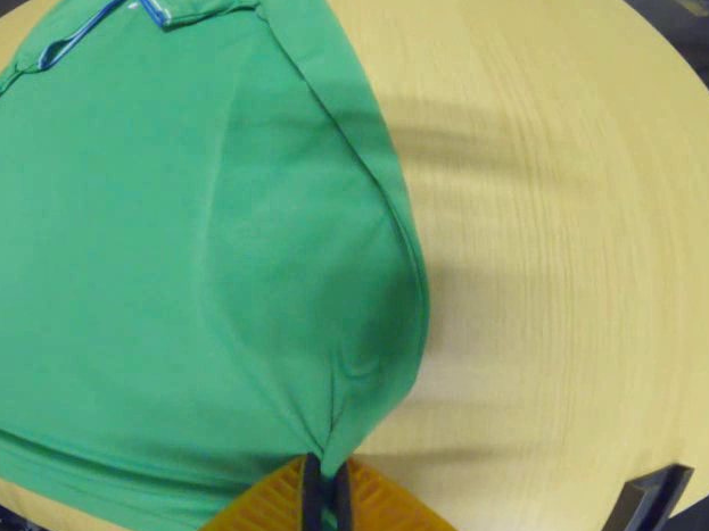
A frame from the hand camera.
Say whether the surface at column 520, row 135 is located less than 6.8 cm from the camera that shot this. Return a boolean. false
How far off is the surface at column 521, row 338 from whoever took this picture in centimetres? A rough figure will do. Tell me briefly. 13 cm.
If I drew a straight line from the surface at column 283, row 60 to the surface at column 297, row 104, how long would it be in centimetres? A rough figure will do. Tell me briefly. Approximately 4 cm.
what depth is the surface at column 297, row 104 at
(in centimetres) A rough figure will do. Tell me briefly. Estimated at 15 cm.
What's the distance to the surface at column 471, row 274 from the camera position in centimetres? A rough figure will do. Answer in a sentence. The depth is 14 cm.
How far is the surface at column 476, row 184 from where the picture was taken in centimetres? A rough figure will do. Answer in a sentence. It's about 15 cm away.
